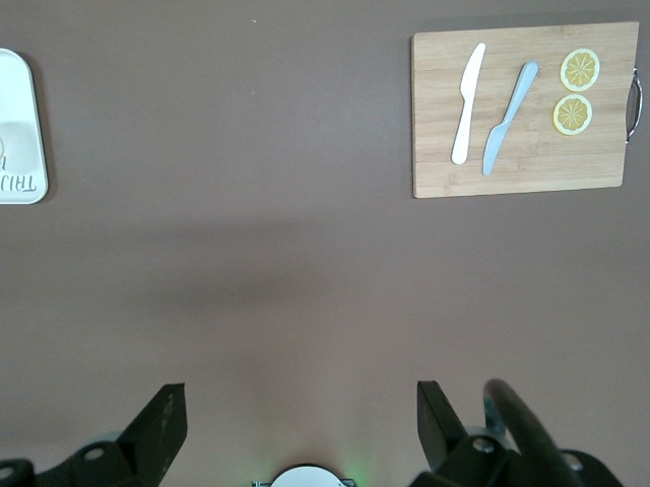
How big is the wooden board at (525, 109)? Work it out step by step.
True size ≈ 32.5 cm
Edge pixels: (414, 115), (626, 104)
Size in the image = sqrt((626 - 414)^2 + (115 - 104)^2) = 212 px
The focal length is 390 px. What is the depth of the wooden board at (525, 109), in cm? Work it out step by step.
Distance from the camera = focal length * true size / size in the image = 390 * 32.5 / 212 = 59.8 cm
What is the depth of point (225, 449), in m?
0.702
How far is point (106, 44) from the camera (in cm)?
55.8
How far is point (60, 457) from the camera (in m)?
0.692
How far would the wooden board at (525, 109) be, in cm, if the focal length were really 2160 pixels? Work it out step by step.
Distance from the camera = focal length * true size / size in the image = 2160 * 32.5 / 212 = 331.1 cm
